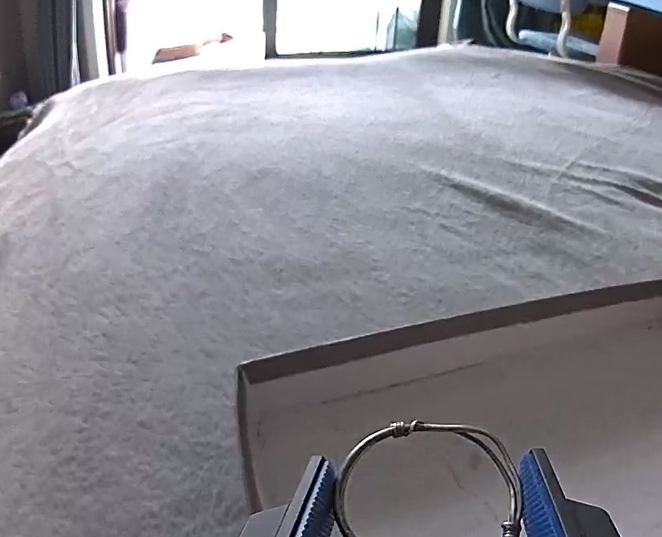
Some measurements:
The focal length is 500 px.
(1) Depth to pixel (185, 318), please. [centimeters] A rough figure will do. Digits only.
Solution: 30
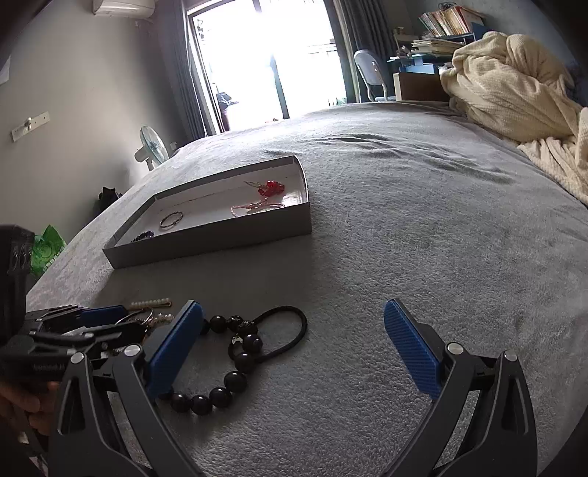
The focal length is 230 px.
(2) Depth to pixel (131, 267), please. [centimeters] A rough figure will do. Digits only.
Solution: 25
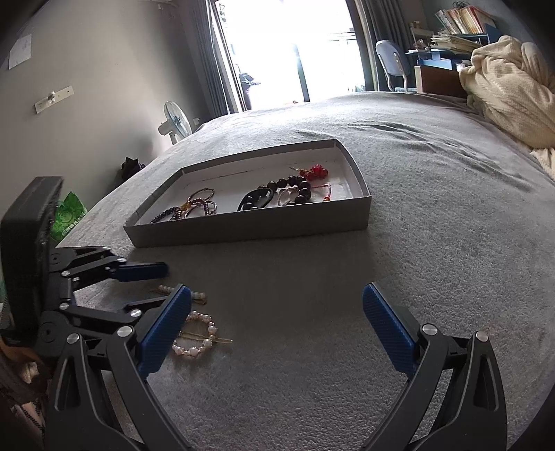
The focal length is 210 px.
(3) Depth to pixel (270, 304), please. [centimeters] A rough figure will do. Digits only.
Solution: 15
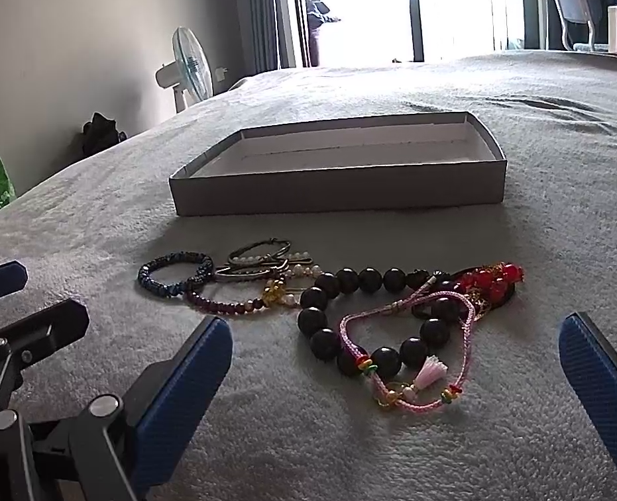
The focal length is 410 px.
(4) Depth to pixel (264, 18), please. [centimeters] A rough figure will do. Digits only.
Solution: 243
